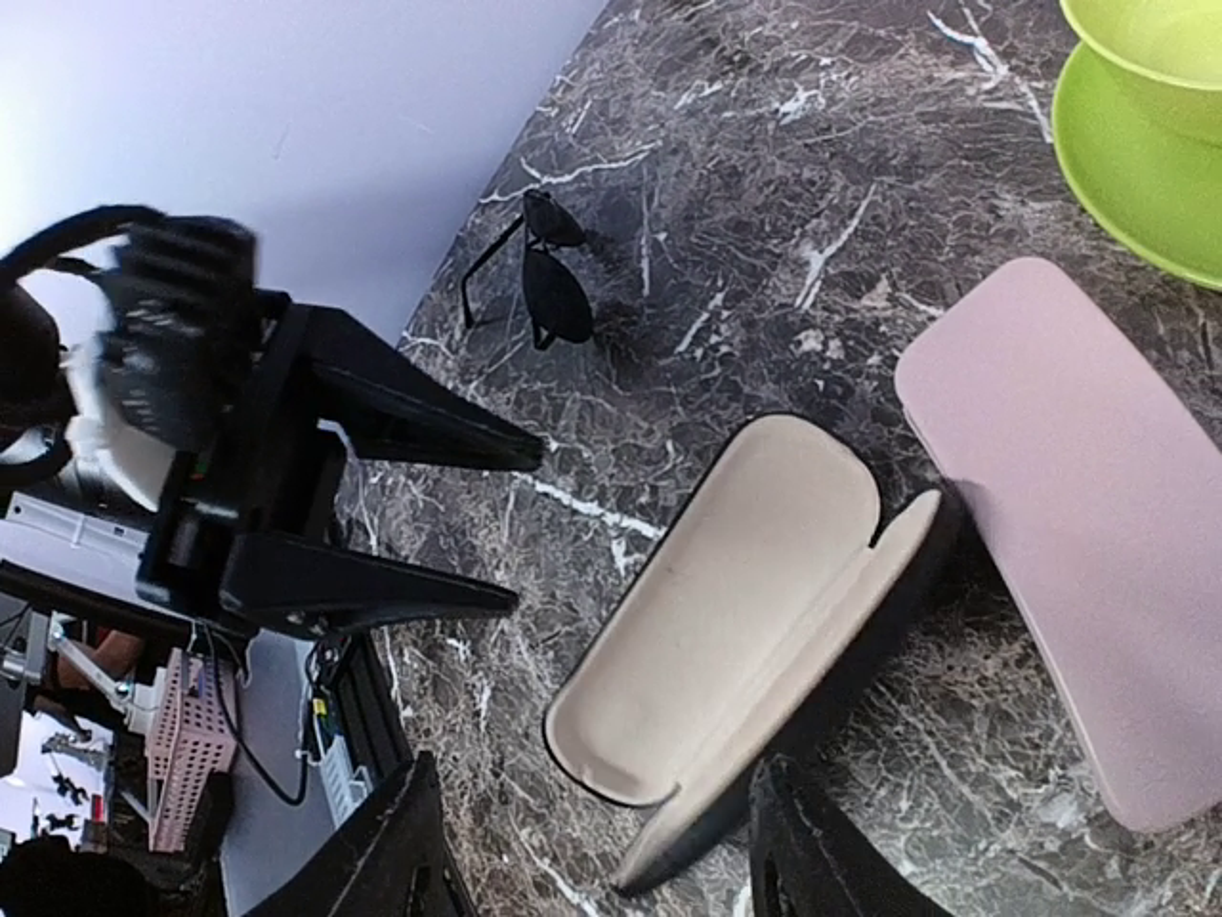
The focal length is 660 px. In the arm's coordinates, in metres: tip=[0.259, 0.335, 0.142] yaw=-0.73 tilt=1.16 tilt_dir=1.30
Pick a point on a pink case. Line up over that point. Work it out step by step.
Pink case: pixel (1083, 469)
Going straight down, the gripper lands at: (902, 773)
Gap right in the image ≈ 0.079 m
Gap up in the image ≈ 0.065 m
Image right, in the arm's axes = (cos(yaw), sin(yaw)) = (cos(-0.73), sin(-0.73)) = (0.745, -0.667)
Image up, in the arm's axes = (-sin(yaw), cos(yaw)) = (0.667, 0.745)
Move = gap right × image right + gap up × image up = 0.079 × (0.745, -0.667) + 0.065 × (0.667, 0.745) = (0.102, -0.004) m
Target = tip + move = (0.259, 0.335) + (0.102, -0.004) = (0.361, 0.331) m
Length of the move = √(0.102² + (-0.004)²) = 0.102 m
Lined up before moving (within 0.02 m)? 0.102 ≥ 0.02, so no
